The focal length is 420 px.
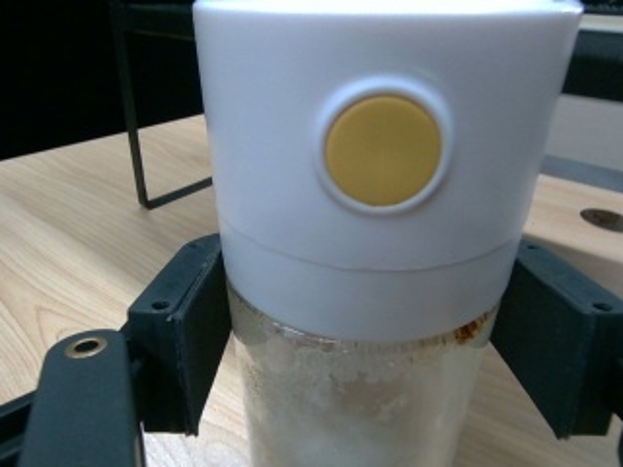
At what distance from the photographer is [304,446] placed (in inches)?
3.27

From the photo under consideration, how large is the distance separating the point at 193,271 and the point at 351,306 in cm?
3.5

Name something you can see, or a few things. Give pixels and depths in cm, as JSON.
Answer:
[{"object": "jar", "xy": [366, 292], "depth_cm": 6.3}, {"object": "round yellow button", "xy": [382, 150], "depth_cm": 5.3}]

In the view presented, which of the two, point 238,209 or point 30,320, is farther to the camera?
point 30,320

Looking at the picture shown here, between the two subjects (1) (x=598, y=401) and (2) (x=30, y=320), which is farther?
(2) (x=30, y=320)

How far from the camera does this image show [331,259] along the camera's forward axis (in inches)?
2.42

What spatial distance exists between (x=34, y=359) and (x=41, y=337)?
0.052ft

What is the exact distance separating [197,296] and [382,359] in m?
0.034

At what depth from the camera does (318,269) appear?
0.206 feet

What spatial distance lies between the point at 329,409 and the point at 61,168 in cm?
47.9

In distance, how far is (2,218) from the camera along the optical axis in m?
0.352

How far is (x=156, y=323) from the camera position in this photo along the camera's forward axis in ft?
0.230

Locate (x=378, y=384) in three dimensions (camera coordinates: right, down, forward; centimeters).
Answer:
(1.2, 2.6, 7.2)

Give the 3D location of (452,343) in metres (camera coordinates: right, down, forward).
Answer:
(0.024, 0.019, 0.072)

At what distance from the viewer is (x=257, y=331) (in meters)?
0.077

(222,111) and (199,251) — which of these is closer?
(222,111)

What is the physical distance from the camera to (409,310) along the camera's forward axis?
0.065 metres

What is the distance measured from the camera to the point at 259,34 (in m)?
0.050
